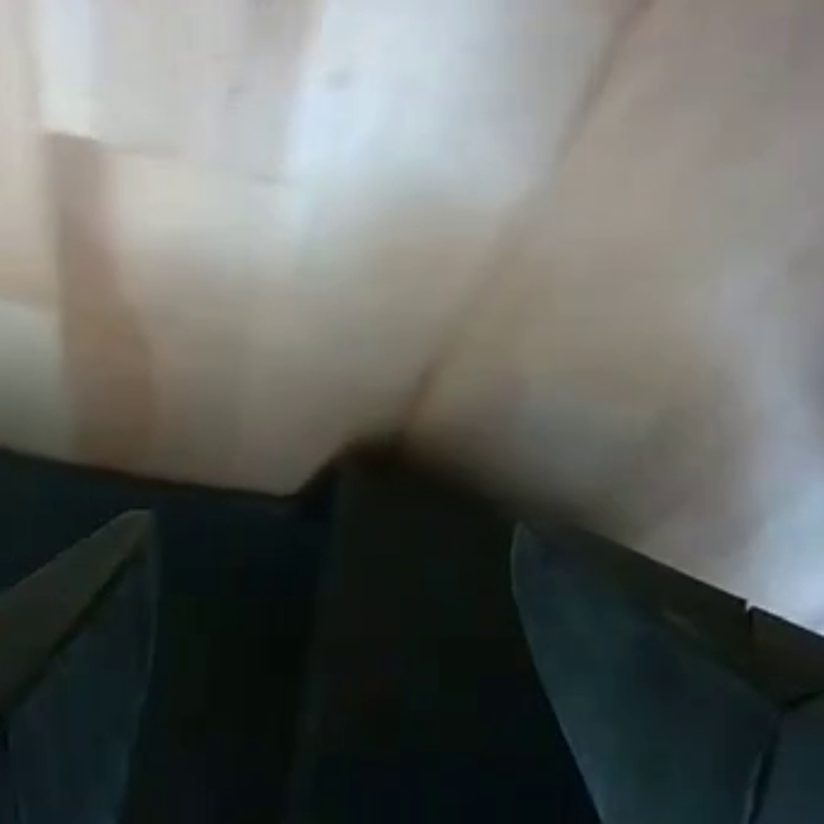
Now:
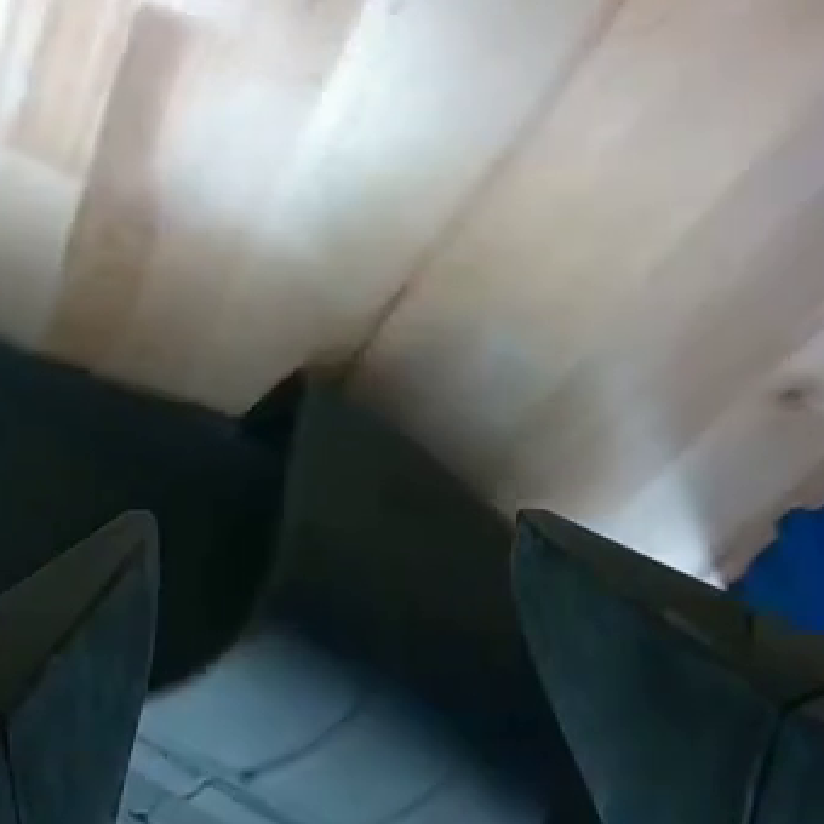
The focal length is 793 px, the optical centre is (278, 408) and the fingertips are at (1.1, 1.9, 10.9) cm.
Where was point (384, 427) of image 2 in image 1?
[449, 489]
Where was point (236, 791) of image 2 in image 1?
out of view
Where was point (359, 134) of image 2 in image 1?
[336, 218]
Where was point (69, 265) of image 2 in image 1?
[73, 386]
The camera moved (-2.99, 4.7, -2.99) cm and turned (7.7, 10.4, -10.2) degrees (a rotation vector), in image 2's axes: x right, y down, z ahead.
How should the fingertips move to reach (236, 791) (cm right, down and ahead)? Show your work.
In image 1: out of view, so can't triangulate
Depth by eye ≈ 16.4 cm
Right of the camera = (x − centre x) × depth ÷ focal length = (236 − 278) × 16.4 ÷ 793 = -0.9 cm
Down from the camera = (y − centre y) × depth ÷ focal length = (791 − 408) × 16.4 ÷ 793 = 7.9 cm
From the fingertips = (right, down, depth) − fingertips = (-0.9, 7.9, 16.4) − (1.1, 1.9, 10.9) = (-2.0, 6.0, 5.5) cm
Would closing now pinch that exact spot? no
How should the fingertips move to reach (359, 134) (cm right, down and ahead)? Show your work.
In image 1: (336, 218)
Lens distortion: small
With the camera's turn undone = (336, 218) rotated by (-7.7, -10.4, 10.2) degrees = (215, 328)
Shift in y = 328 − 134 = 194 px
Pixels from centre = 328 − 408 = -80 px
Depth = (focal length × move down − pixels from centre × move ahead) ÷ shift = (793 × 4.7 − (-80) × (-2.99)) ÷ 194 = (3727.1 − 239.2) ÷ 194 = 3487.9 ÷ 194 = 18.0 cm
Right of the camera = (x − centre x) × depth ÷ focal length = (359 − 278) × 18.0 ÷ 793 = 1.8 cm
Down from the camera = (y − centre y) × depth ÷ focal length = (134 − 408) × 18.0 ÷ 793 = -6.2 cm
From the fingertips = (right, down, depth) − fingertips = (1.8, -6.2, 18.0) − (1.1, 1.9, 10.9) = (0.7, -8.1, 7.1) cm
Would closing now pinch that exact spot? no
